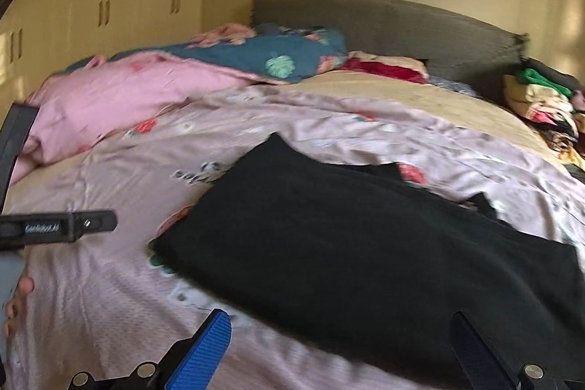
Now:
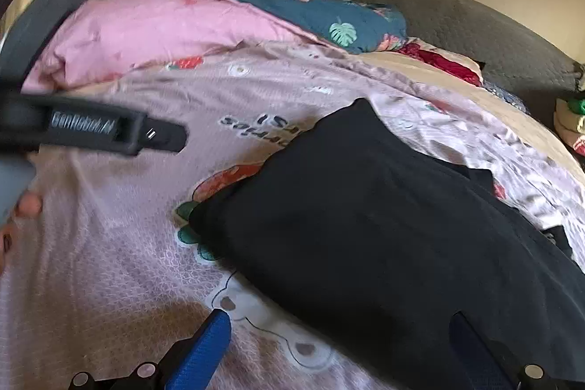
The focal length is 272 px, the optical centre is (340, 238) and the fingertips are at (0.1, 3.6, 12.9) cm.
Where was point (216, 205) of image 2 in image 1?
[168, 235]
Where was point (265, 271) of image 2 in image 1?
[208, 275]
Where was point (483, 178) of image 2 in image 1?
[390, 170]
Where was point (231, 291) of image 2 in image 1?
[184, 290]
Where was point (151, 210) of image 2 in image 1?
[130, 248]
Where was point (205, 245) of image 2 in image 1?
[168, 265]
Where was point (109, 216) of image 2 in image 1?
[102, 257]
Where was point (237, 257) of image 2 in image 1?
[187, 268]
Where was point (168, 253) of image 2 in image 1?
[143, 273]
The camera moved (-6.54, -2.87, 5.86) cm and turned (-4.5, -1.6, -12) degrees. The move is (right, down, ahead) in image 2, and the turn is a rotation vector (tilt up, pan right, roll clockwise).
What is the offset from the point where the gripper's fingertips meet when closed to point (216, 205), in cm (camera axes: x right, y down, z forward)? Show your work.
Match in image 1: (168, 235)
Lens distortion: too large to triangulate
Estimated depth ≈ 13.9 cm
Right of the camera ≈ -6.8 cm
Down from the camera ≈ -1.8 cm
Offset = (right, down, depth) - fingertips = (-6.8, -1.8, 13.9) - (0.1, 3.6, 12.9) = (-6.9, -5.4, 1.0) cm
Between the fingers? no
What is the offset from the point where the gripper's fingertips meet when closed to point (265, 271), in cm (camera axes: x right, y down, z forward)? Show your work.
Match in image 1: (208, 275)
Lens distortion: too large to triangulate
Estimated depth ≈ 13.6 cm
Right of the camera ≈ -3.9 cm
Down from the camera ≈ 1.7 cm
Offset = (right, down, depth) - fingertips = (-3.9, 1.7, 13.6) - (0.1, 3.6, 12.9) = (-4.0, -1.9, 0.7) cm
Between the fingers? maybe
